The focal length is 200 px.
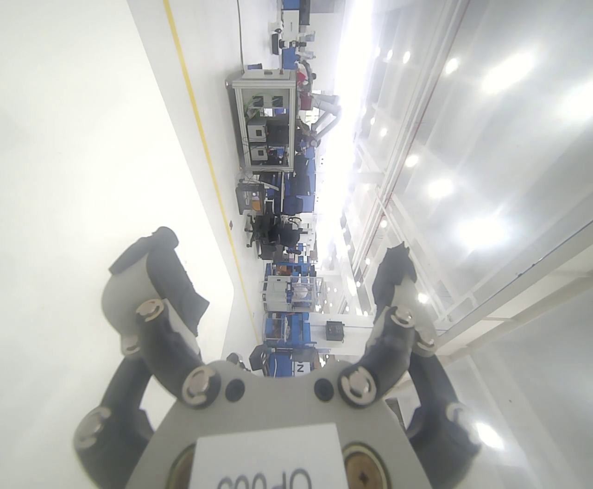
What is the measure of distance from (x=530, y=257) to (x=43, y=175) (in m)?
4.399

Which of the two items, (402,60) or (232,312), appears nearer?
(232,312)

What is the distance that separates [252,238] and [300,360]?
3926 mm

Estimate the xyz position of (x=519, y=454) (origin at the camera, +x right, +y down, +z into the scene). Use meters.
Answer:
(3.800, 3.428, 3.348)

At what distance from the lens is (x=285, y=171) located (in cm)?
347.2

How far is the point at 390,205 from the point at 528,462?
517.2cm

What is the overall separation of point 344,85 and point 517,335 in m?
6.037

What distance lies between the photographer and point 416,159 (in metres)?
4.595

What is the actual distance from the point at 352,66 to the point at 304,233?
398.7 centimetres

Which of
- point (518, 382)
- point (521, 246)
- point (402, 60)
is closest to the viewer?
point (521, 246)

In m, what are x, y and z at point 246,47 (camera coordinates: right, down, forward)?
(-0.636, -3.249, 3.426)

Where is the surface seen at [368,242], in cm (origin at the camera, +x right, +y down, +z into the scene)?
(270.9, -1.6, 668.7)

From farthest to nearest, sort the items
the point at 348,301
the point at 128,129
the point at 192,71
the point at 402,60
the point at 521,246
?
the point at 348,301 → the point at 402,60 → the point at 521,246 → the point at 192,71 → the point at 128,129

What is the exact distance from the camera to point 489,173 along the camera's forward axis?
10.238 feet

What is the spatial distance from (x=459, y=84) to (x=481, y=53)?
0.416m

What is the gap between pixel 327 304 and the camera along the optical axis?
7.117 metres

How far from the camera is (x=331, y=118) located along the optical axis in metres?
3.589

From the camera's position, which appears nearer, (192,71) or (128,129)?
(128,129)

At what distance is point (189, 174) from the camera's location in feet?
1.747

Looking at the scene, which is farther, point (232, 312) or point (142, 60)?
point (232, 312)

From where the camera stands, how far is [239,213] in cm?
345.6

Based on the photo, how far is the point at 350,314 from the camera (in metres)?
6.538

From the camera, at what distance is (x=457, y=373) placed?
4.530 m
